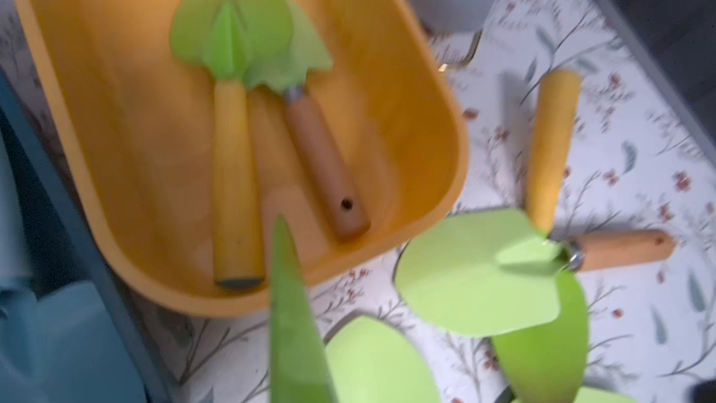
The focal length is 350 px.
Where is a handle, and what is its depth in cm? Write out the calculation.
Pixel: (329, 172)
Edge pixels: (291, 88), (356, 235)
Size in the image = √((356 − 291)² + (235 − 88)²) = 161 px
True size ≈ 8.9 cm
Distance = focal length × true size ÷ size in the image = 350 × 8.9 ÷ 161 = 19.3 cm
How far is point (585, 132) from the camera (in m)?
0.272
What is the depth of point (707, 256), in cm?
26.7
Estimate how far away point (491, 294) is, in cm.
20.8
